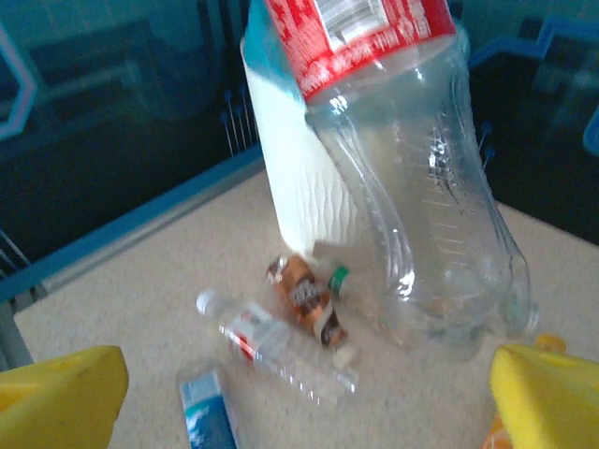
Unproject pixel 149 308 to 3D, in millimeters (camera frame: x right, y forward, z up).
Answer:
(-218, 525, -115)

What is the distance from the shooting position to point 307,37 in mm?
129

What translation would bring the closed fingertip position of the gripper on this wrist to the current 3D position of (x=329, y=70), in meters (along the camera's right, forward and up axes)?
(0.009, 0.036, 0.090)

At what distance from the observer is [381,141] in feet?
0.453

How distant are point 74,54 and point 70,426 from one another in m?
0.595

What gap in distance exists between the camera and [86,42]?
51.9 cm

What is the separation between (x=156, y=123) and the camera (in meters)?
0.653

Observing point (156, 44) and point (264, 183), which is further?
point (264, 183)

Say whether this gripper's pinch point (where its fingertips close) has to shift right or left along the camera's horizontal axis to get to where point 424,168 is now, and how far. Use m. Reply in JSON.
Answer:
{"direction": "right", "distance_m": 0.046}

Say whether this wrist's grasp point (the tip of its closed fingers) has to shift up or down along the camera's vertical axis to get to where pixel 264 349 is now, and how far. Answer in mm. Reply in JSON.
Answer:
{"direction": "down", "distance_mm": 103}

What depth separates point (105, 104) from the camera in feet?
1.891

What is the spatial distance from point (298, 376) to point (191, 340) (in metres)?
0.151

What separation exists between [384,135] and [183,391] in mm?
358

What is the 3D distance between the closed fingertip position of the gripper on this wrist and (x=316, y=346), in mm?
374

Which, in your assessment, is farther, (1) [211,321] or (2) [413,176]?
(1) [211,321]

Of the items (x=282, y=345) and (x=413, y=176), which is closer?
(x=413, y=176)

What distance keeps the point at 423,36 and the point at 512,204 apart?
2.013ft

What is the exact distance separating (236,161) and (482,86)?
498mm

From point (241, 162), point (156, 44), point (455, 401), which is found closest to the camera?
point (455, 401)

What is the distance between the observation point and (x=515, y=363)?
83mm

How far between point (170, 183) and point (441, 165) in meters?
0.676

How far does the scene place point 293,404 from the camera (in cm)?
42.0

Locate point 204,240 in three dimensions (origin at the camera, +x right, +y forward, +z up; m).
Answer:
(-0.162, 0.618, -0.021)

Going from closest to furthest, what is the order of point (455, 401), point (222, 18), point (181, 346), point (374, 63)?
point (374, 63)
point (455, 401)
point (181, 346)
point (222, 18)

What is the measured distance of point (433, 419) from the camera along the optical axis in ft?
1.319

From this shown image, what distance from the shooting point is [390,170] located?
0.469ft

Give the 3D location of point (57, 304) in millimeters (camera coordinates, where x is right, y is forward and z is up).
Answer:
(-360, 536, -113)
